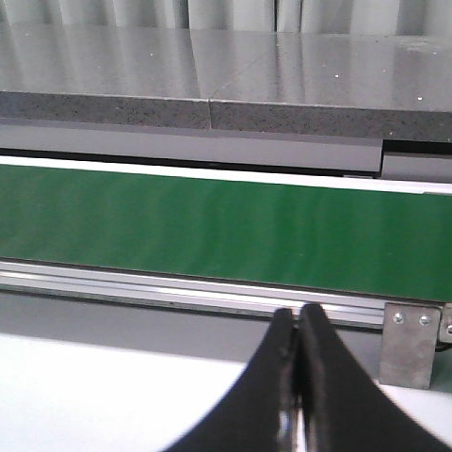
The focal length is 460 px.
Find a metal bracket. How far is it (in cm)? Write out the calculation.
Pixel: (411, 325)
Edge pixels: (382, 342), (434, 347)
Apparent span = √((434 − 382)² + (347 − 342)²) = 52 px
Real span ≈ 3.2 cm
Depth = focal length × real span / apparent span = 460 × 3.2 / 52 = 28.3 cm
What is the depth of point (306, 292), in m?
0.296
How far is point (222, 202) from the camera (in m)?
0.400
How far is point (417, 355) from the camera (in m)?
0.301
